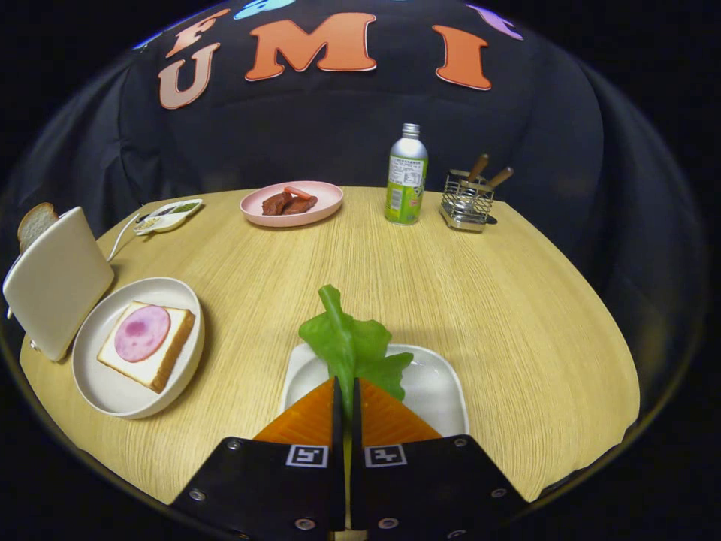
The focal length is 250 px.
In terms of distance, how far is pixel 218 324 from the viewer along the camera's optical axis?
8.80 inches

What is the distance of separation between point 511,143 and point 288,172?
2.208 ft

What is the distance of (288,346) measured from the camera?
0.690 feet

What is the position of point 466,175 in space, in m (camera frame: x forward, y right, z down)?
(0.414, 0.206, -0.212)

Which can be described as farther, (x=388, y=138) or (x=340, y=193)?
(x=388, y=138)

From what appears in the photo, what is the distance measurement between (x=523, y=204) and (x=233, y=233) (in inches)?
30.17

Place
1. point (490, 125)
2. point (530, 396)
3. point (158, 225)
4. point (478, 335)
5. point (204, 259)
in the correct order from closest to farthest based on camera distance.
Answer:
point (530, 396)
point (478, 335)
point (204, 259)
point (158, 225)
point (490, 125)

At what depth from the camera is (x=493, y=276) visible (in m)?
0.31

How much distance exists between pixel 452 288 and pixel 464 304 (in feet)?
0.11

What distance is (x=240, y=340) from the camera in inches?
8.27

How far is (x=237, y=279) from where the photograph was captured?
0.955 ft

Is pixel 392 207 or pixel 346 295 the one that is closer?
pixel 346 295

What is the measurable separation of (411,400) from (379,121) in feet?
2.26

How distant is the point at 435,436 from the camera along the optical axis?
73 millimetres

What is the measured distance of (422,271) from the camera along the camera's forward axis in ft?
1.05

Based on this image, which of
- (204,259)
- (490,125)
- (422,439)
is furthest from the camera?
(490,125)

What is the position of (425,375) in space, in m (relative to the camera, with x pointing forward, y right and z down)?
(0.183, 0.055, 0.099)

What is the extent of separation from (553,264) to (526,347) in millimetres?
245

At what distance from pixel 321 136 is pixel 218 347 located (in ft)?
2.14

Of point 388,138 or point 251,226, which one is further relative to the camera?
point 388,138

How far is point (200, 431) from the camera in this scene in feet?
0.40

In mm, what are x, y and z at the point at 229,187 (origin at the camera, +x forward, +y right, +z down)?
(733, -454, -342)

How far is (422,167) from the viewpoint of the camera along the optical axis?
35.4 centimetres
